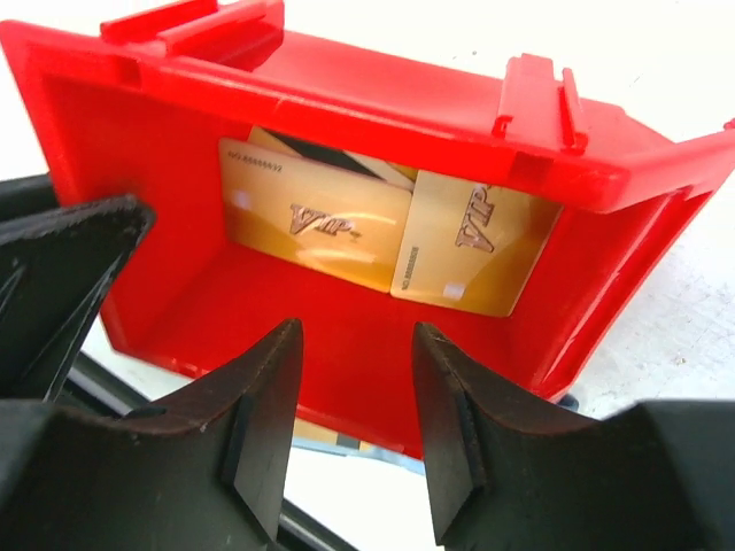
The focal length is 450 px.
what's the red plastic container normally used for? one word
Storage

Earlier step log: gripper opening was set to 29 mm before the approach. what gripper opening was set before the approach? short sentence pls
The gripper opening was set to 29 mm.

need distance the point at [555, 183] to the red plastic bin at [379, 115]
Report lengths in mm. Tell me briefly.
It comes to 37 millimeters.

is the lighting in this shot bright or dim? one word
Bright

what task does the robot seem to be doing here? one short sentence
It seems to be picking or placing gold VIP cards in a red bin.

